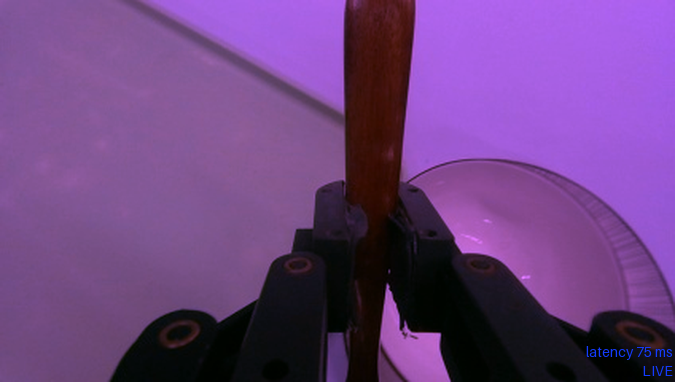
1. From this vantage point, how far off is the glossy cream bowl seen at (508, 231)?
about 20.5cm
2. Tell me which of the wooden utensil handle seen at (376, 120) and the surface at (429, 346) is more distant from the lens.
the surface at (429, 346)
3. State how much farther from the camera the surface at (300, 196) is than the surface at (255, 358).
about 19.0cm
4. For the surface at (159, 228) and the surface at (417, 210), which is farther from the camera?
the surface at (159, 228)
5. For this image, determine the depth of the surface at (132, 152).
about 24.8cm
